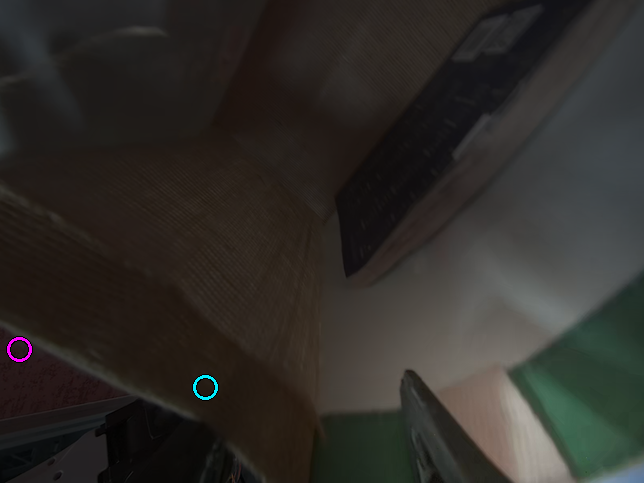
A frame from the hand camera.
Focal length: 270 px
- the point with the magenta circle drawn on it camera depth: 0.474 m
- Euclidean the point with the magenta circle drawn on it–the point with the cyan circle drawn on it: 0.653 m
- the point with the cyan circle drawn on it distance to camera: 0.085 m
